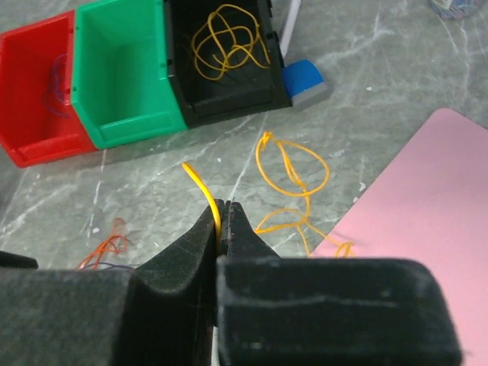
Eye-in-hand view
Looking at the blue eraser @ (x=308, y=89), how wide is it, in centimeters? 4.3 centimeters
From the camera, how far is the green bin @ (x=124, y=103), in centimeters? 49.5 centimeters
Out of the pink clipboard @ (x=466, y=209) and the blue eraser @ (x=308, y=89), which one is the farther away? the blue eraser
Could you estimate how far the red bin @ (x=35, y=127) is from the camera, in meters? 0.506 meters
